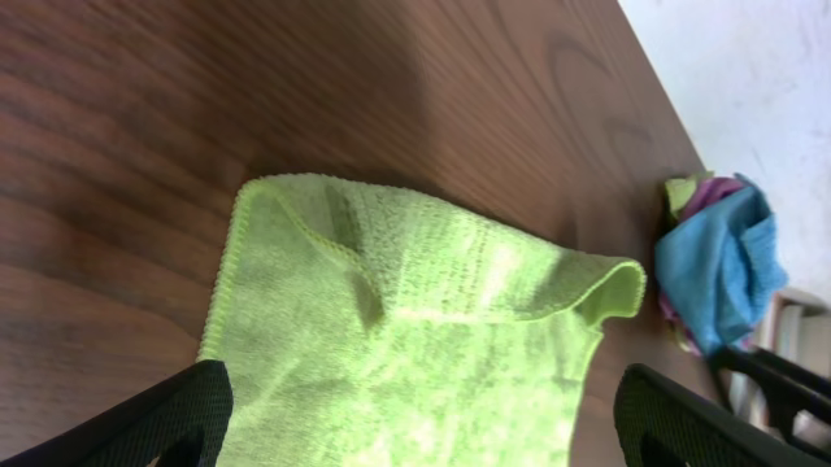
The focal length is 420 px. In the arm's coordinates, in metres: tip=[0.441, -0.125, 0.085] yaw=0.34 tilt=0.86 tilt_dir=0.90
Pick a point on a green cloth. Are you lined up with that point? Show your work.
Green cloth: pixel (403, 330)
Going straight down, the gripper lands at: (245, 312)
Offset right in the picture ≈ 0.079 m
Offset up in the picture ≈ -0.019 m
Picture right, in the arm's axes = (cos(yaw), sin(yaw)) = (cos(0.34), sin(0.34)) = (0.943, 0.333)
Picture up, in the arm's axes = (-sin(yaw), cos(yaw)) = (-0.333, 0.943)
Move = offset right · picture right + offset up · picture up = 0.079 · (0.943, 0.333) + (-0.019) · (-0.333, 0.943) = (0.081, 0.008) m
New position = tip + move = (0.441, -0.125) + (0.081, 0.008) = (0.522, -0.117) m
Length of the move = √(0.081² + 0.008²) = 0.081 m
Lined up (within 0.02 m)? 0.081 ≥ 0.02, so no
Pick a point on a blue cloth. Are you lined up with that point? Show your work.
Blue cloth: pixel (719, 273)
Going straight down, the gripper lands at: (245, 312)
Offset right in the picture ≈ 0.447 m
Offset up in the picture ≈ -0.015 m, ignoring height (the point only appears above the landing spot because of the viewpoint)
Picture right, in the arm's axes = (cos(yaw), sin(yaw)) = (cos(0.34), sin(0.34)) = (0.943, 0.333)
Picture up, in the arm's axes = (-sin(yaw), cos(yaw)) = (-0.333, 0.943)
Move = offset right · picture right + offset up · picture up = 0.447 · (0.943, 0.333) + (-0.015) · (-0.333, 0.943) = (0.427, 0.135) m
New position = tip + move = (0.441, -0.125) + (0.427, 0.135) = (0.868, 0.010) m
Length of the move = √(0.427² + 0.135²) = 0.448 m
Lined up (within 0.02 m)? 0.448 ≥ 0.02, so no
